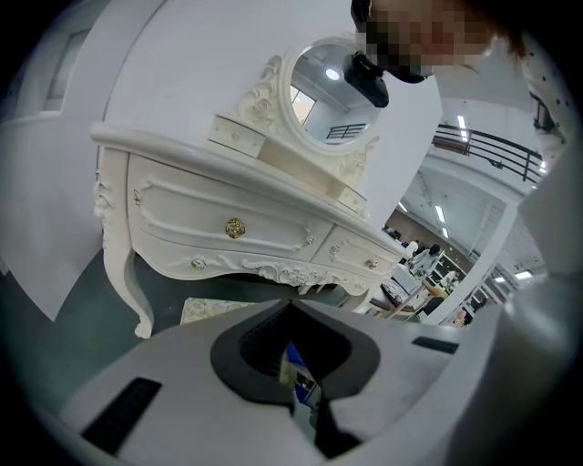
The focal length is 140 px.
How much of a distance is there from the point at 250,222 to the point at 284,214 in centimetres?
6.0

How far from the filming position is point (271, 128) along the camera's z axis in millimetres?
454

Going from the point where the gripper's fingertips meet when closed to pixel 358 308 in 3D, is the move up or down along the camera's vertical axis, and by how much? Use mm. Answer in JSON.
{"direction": "down", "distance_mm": 319}

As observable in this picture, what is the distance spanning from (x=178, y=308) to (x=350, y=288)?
32.08 inches

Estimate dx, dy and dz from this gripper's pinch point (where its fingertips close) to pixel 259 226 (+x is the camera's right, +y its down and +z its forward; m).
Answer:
(-0.061, -0.067, 0.126)

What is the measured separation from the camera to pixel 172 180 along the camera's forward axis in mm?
143

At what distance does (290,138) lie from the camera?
0.492 m

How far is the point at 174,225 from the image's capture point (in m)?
0.173

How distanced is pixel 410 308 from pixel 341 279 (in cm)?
104.1

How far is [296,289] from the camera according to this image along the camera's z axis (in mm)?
1080

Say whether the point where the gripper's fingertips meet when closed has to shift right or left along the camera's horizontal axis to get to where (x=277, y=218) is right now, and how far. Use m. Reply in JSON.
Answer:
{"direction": "left", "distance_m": 0.029}

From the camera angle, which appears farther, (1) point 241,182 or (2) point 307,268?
(2) point 307,268

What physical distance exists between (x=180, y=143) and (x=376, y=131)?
0.830 meters

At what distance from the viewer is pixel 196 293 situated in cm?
66.3

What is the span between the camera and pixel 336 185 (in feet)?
1.901

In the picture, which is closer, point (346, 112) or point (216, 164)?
point (216, 164)

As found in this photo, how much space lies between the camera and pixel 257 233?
244 millimetres

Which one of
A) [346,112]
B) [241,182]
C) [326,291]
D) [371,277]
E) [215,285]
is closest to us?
[241,182]

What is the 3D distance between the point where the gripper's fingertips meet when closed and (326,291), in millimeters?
1281

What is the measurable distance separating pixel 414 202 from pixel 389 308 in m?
5.240

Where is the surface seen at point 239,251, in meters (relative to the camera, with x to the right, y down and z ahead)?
(-0.097, 0.034, 0.255)

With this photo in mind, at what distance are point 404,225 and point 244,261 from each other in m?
6.880

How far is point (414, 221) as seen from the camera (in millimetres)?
4619

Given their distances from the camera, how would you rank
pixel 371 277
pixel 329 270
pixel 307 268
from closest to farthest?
pixel 307 268 < pixel 329 270 < pixel 371 277

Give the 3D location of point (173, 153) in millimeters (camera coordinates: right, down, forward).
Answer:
(-137, -95, 120)

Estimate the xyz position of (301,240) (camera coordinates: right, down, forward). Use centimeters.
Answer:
(2.7, 1.4, 29.5)

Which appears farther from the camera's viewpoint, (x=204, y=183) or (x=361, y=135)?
(x=361, y=135)
